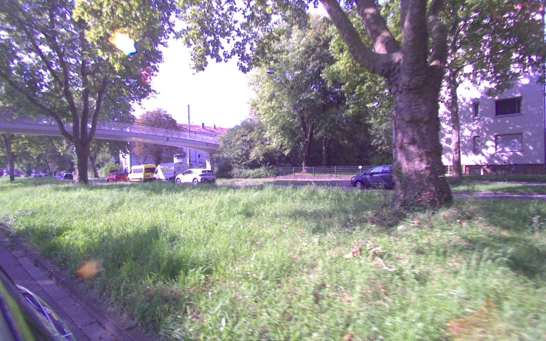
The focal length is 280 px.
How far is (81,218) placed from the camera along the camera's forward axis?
280 inches

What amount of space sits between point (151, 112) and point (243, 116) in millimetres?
21957

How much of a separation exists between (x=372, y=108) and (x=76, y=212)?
18.2m

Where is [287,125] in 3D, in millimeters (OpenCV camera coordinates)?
(2218, -5128, 34049)

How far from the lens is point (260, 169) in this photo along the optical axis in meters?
34.8

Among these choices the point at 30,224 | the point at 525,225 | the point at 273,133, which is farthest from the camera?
the point at 273,133

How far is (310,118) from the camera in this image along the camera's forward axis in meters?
30.7

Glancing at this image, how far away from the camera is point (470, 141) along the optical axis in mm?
24078

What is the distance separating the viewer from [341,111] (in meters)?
26.4

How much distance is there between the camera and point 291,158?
1428 inches

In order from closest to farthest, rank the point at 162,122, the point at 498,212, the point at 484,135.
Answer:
the point at 498,212
the point at 484,135
the point at 162,122

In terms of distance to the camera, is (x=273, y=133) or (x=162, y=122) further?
(x=162, y=122)

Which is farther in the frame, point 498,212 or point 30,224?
point 30,224

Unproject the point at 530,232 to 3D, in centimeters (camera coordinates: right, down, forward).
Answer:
(360, 83, 389)

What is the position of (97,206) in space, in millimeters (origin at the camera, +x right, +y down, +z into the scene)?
(-4872, 1020, 8051)

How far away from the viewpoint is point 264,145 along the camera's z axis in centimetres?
3830

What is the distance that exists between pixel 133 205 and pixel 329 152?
28.0m

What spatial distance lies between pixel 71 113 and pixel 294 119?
716 inches

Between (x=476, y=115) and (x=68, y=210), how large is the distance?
2891cm

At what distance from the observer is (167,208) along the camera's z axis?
748cm

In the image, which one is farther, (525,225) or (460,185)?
(460,185)

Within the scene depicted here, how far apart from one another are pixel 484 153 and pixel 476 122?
8.50 ft

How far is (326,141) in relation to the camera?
3064cm
